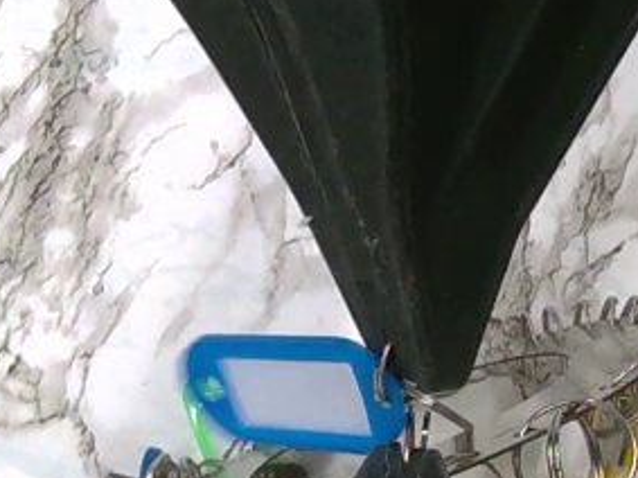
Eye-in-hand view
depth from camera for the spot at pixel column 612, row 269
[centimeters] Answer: 30 cm
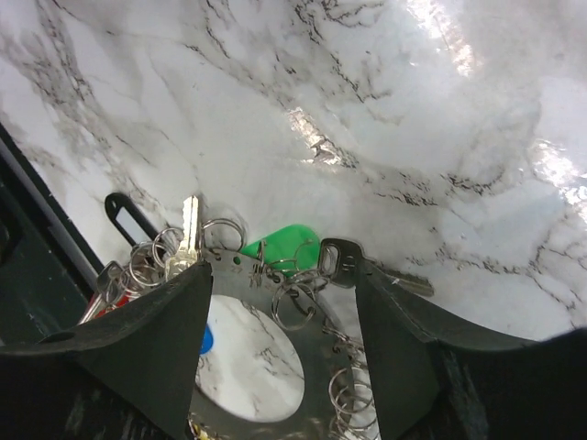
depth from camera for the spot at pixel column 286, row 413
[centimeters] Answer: 21 cm
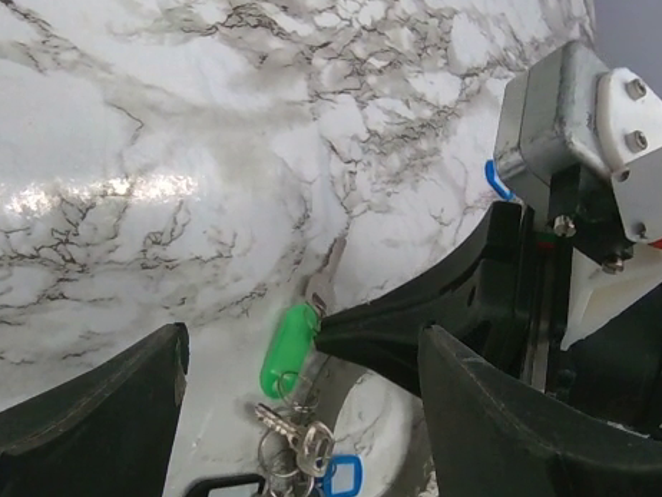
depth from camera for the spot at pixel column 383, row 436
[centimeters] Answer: 34 cm
